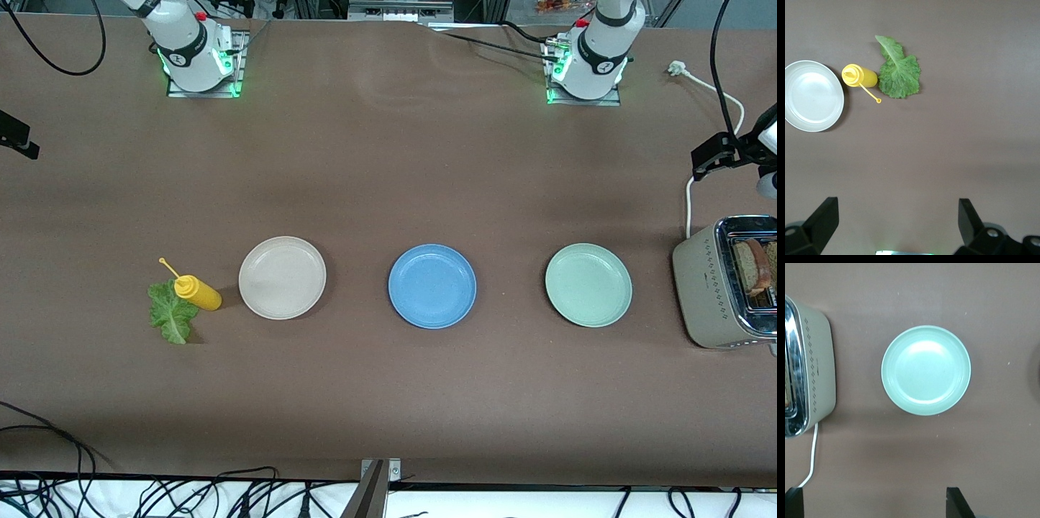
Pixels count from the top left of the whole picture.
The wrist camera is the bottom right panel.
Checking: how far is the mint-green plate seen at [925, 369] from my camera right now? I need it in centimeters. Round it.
57 cm, roughly.
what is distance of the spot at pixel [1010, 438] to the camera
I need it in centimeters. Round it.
Its depth is about 60 cm.
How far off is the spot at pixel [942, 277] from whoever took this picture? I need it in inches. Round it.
Somewhere near 22 in.
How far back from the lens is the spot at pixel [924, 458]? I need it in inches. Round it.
It's about 24 in away.
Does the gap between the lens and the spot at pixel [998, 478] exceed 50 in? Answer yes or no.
No
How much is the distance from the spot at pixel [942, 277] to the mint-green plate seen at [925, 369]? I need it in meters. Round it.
Roughly 0.20 m in a straight line.
